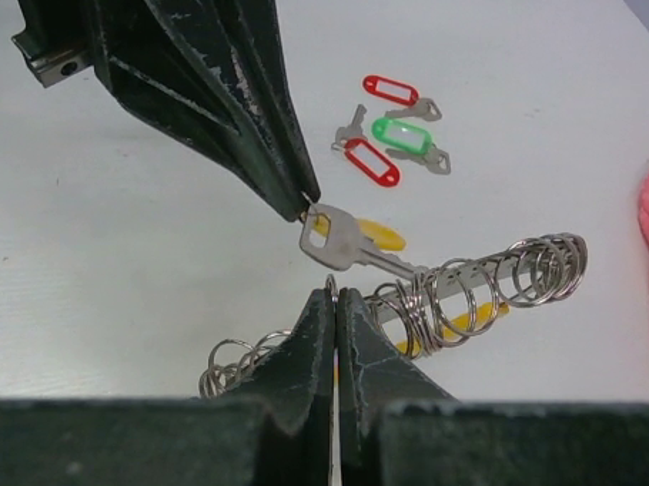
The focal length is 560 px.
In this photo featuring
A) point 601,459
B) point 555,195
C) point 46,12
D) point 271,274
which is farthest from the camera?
point 555,195

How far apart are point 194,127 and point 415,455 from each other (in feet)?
0.591

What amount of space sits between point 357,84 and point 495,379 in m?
0.258

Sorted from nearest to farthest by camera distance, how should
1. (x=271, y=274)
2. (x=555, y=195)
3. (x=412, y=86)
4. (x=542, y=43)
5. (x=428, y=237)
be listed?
(x=271, y=274), (x=428, y=237), (x=555, y=195), (x=412, y=86), (x=542, y=43)

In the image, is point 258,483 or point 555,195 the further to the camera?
point 555,195

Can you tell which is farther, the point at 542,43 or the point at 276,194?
the point at 542,43

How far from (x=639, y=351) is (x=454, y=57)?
0.984ft

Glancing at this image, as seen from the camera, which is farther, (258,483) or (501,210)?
(501,210)

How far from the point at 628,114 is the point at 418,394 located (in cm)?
55.4

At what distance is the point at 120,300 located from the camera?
0.309 metres

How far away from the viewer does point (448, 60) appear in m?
0.508

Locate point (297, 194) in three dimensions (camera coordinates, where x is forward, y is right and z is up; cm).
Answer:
(18.7, -0.9, 1.6)

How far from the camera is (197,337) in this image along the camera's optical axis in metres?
0.308

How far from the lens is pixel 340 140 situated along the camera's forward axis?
41.6 cm

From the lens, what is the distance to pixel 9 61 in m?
0.384

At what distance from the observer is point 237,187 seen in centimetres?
37.0

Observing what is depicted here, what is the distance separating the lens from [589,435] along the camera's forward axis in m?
0.032

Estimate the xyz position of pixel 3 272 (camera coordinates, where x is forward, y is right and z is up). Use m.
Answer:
(0.303, -0.172, -0.016)

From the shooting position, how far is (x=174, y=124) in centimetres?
19.6

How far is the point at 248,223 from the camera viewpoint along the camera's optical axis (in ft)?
1.170

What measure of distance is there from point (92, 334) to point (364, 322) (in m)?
0.225

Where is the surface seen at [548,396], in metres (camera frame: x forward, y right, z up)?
(0.338, 0.138, -0.095)

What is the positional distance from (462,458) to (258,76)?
15.2 cm
